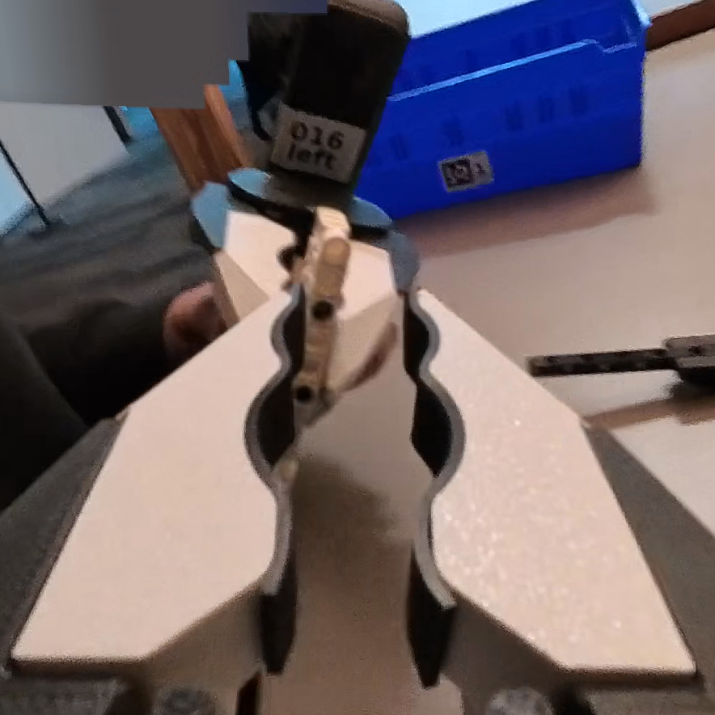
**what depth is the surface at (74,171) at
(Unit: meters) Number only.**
4.537

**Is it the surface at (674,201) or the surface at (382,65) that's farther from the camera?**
surface at (674,201)

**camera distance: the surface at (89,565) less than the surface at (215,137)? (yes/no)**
Yes

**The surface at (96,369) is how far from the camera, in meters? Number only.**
0.351

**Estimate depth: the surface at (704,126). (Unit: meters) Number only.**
0.518

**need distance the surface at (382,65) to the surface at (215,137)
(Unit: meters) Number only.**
1.799

